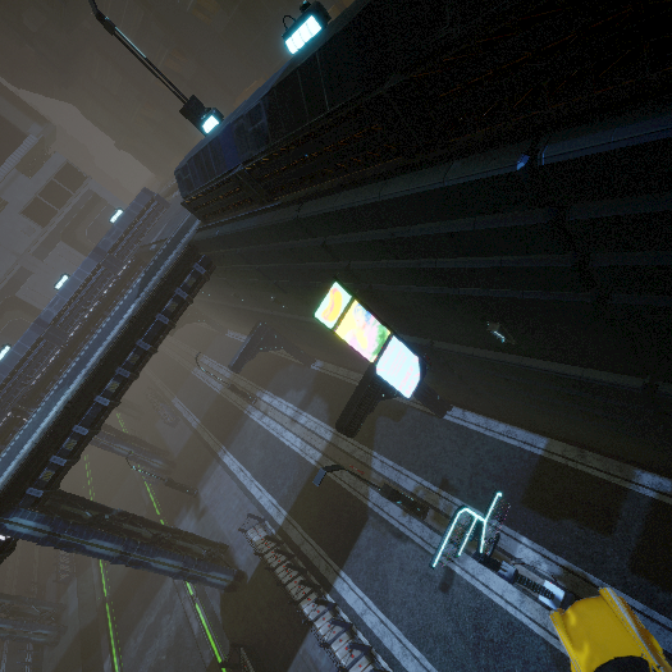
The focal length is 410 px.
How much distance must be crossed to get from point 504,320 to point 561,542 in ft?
27.7

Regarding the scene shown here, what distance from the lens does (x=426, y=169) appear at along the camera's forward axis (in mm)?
6529

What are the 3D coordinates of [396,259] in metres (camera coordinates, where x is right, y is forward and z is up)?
(1.33, 8.91, 1.69)

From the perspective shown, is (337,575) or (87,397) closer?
(87,397)

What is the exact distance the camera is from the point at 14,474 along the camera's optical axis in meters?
15.4

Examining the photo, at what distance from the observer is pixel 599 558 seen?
11.9 m

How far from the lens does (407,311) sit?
11866 millimetres

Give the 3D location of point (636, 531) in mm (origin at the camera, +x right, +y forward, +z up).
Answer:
(8718, 11626, -5655)

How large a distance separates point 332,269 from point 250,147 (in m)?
3.69

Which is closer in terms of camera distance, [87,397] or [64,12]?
[87,397]

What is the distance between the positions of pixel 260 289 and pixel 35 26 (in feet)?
122

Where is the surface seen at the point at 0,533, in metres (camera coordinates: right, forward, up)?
(-12.48, 15.65, -7.33)

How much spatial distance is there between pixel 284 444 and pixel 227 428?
8.06 m

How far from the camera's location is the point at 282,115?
812 centimetres

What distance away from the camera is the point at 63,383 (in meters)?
18.1

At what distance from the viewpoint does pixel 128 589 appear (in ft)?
100

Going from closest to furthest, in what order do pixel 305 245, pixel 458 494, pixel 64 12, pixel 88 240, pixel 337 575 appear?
1. pixel 305 245
2. pixel 458 494
3. pixel 337 575
4. pixel 64 12
5. pixel 88 240

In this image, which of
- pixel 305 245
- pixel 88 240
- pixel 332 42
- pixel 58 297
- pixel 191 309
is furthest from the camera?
pixel 88 240

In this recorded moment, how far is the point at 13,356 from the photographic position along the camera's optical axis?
27.0m

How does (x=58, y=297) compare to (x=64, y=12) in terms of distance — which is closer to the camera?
(x=58, y=297)

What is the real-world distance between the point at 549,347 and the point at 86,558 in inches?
1731

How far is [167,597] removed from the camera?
1061 inches

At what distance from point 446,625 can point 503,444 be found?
654 centimetres
